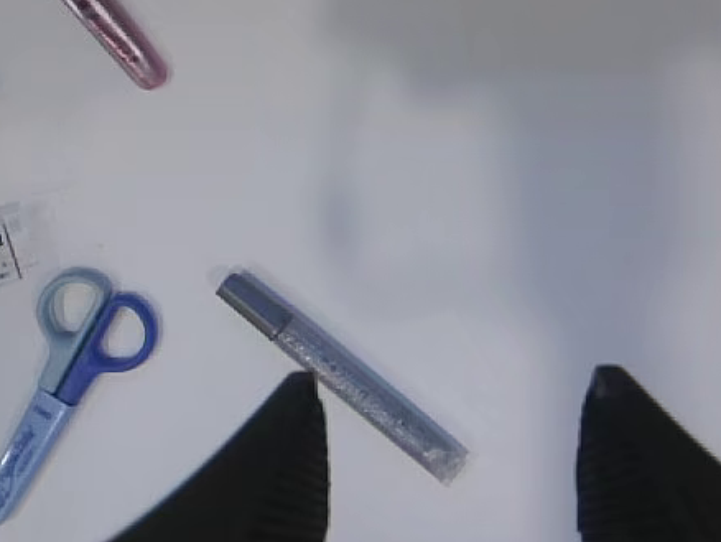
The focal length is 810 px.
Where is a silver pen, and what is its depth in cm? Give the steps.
Position in the image: (282, 323)
Edge pixels: (228, 278), (460, 470)
Span in pixels = √((460 − 228)² + (470 − 278)²) = 301 px
True span ≈ 13.0 cm
Distance = focal length × true span ÷ span in pixels = 810 × 13.0 ÷ 301 = 35.0 cm
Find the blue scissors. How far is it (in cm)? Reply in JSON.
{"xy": [78, 359], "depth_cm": 35.8}
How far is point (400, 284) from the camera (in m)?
0.354
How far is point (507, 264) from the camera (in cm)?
35.0
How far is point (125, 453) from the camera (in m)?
0.365
